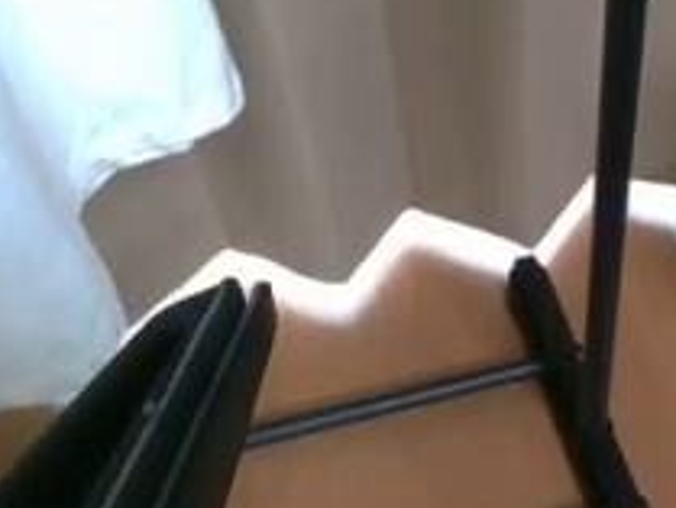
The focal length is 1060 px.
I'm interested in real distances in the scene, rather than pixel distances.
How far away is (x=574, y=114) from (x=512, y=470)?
0.30 meters

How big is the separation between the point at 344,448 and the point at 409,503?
8.0 cm

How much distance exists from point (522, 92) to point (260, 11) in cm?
21.0

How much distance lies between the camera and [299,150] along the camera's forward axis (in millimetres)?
862

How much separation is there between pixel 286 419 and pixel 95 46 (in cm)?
37.8

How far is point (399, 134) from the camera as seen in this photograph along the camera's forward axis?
0.92 meters

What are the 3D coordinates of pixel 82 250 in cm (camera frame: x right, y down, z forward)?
(-12.9, -0.1, 60.3)

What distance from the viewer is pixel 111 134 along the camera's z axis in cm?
71.0

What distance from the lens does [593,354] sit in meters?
0.76

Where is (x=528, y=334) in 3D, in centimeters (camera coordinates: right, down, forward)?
(17.3, 7.1, 95.0)

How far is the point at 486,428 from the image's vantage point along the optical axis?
0.90 m

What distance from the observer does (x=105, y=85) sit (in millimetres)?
681

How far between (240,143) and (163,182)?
0.07 meters

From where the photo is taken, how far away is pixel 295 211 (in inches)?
36.30

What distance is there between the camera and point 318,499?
0.88 meters

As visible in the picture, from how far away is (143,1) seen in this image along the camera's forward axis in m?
0.67

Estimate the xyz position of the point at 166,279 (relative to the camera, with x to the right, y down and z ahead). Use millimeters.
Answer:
(-143, 24, 986)

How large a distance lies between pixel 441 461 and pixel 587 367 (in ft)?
0.55
